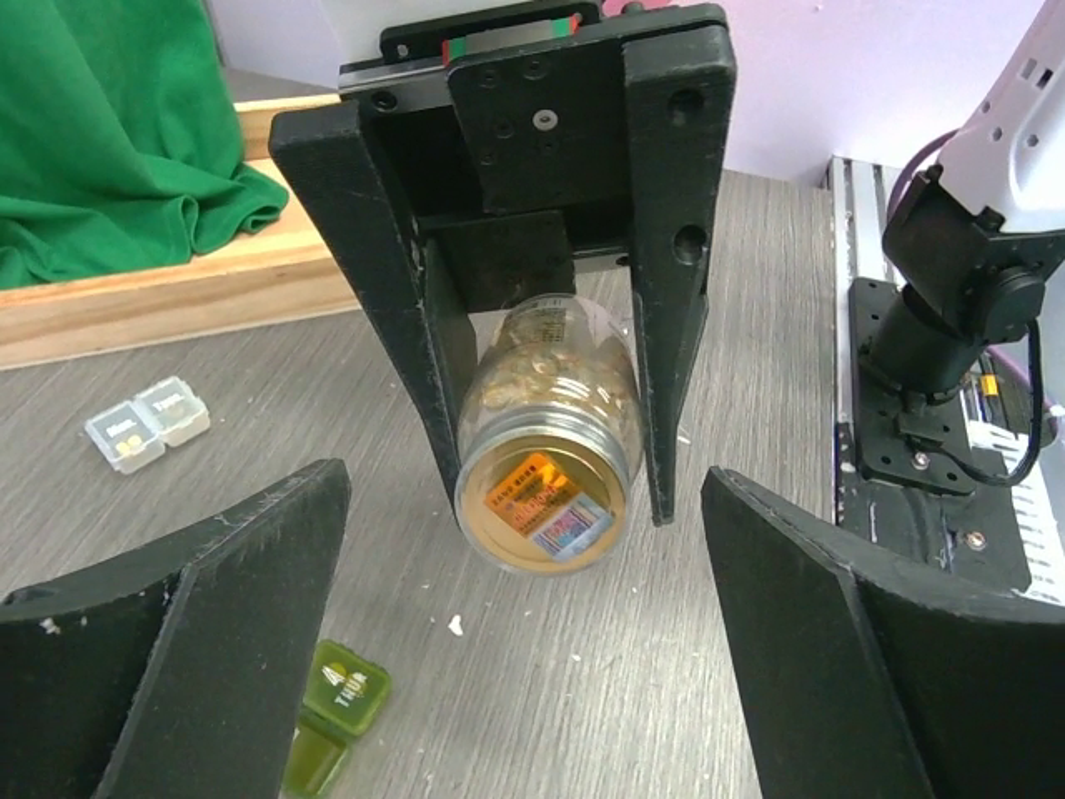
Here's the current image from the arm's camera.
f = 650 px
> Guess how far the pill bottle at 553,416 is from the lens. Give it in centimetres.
about 14.7 centimetres
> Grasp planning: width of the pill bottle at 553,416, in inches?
about 1.8 inches
